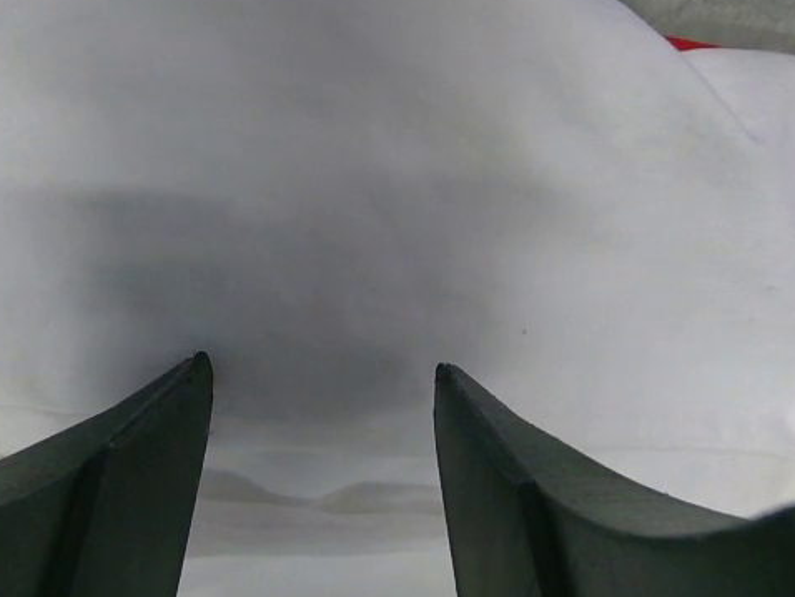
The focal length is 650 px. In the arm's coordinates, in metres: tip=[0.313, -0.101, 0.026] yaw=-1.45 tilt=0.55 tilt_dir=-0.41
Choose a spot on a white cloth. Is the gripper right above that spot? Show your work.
White cloth: pixel (340, 152)
Spot straight below the gripper: (303, 340)
Offset right in the image: about 0.010 m
Offset up in the image: about 0.047 m
Image right, in the arm's axes = (cos(yaw), sin(yaw)) = (cos(-1.45), sin(-1.45)) = (0.121, -0.993)
Image up, in the arm's axes = (-sin(yaw), cos(yaw)) = (0.993, 0.121)
Move = offset right * image right + offset up * image up = 0.010 * (0.121, -0.993) + 0.047 * (0.993, 0.121) = (0.048, -0.004) m
New position = tip + move = (0.313, -0.101) + (0.048, -0.004) = (0.361, -0.105) m
Distance to move = sqrt(0.048^2 + (-0.004)^2) = 0.048 m
Lined up (within 0.02 m)? 0.048 >= 0.02, so no
